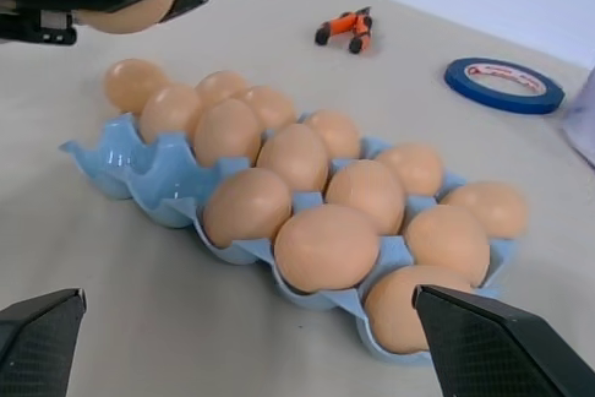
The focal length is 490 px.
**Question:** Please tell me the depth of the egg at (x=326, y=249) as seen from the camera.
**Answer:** 0.211m or so.

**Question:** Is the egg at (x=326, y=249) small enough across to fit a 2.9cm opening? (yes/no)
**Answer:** No.

